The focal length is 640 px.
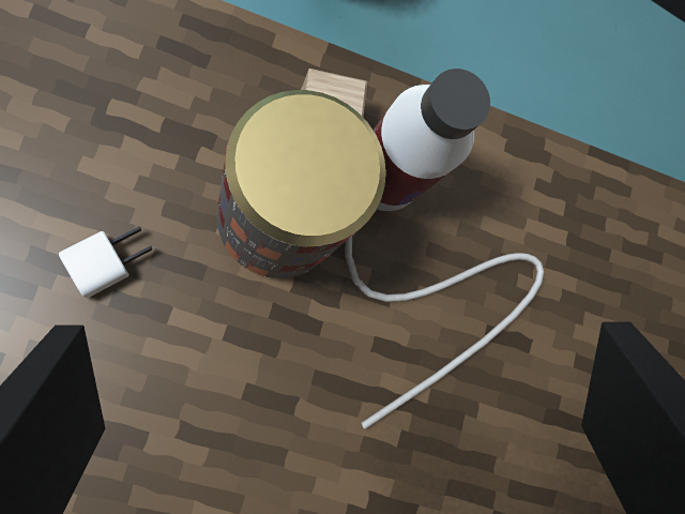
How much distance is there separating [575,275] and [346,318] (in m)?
0.162

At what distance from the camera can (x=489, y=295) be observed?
0.415 metres

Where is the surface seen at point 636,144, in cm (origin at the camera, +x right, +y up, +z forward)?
(21.3, 8.2, 46.2)

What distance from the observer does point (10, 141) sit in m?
0.364

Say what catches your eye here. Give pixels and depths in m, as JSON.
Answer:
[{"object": "plug", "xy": [97, 262], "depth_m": 0.347}, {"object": "can", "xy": [298, 182], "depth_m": 0.283}, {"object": "bottle", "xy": [429, 134], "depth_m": 0.309}]

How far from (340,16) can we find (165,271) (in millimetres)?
205

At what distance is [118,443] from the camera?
0.350 meters

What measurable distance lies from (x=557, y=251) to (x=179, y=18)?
289mm

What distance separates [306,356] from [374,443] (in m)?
0.066

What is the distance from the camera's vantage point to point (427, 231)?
413 mm

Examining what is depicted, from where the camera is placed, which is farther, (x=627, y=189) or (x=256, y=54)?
(x=627, y=189)

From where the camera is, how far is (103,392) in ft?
1.157

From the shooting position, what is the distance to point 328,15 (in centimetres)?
42.4

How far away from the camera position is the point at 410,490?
38.1cm

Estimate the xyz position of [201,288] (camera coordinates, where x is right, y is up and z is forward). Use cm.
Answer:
(-8.3, -1.9, 37.4)

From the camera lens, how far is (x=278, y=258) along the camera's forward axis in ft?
1.045
